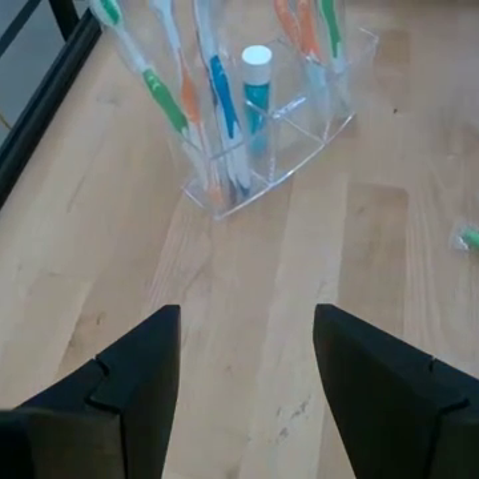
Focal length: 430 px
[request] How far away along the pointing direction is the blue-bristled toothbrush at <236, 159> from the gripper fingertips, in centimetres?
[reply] Only counting the approach direction, the blue-bristled toothbrush at <236, 159> is forward of the fingertip plane by 24.2 centimetres.
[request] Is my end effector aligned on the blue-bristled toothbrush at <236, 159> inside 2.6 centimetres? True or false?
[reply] True
